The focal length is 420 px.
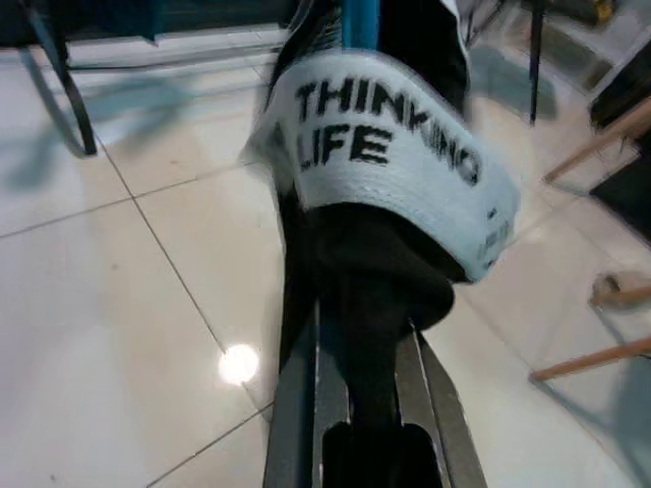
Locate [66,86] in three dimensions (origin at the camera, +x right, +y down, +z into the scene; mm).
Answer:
(-600, -353, 946)

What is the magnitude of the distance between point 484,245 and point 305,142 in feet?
0.148

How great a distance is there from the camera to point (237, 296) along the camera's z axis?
0.880 metres

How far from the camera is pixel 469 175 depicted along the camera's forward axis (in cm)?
8.9

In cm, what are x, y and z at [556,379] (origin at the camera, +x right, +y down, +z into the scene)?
(51.0, 31.1, 92.5)

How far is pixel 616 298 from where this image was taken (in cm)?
102.9

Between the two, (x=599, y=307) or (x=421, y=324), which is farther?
(x=599, y=307)

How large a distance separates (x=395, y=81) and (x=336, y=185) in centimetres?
2.4

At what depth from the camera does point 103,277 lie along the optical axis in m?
0.821

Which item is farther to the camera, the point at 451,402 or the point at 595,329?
the point at 595,329

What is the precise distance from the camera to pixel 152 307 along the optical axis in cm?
80.9

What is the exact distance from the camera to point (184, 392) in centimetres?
73.6

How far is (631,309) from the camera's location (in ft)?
3.615

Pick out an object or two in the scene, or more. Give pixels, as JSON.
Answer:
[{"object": "white band", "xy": [386, 151]}]

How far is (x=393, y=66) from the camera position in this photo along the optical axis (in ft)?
0.268

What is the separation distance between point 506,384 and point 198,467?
635 millimetres

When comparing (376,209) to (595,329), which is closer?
(376,209)
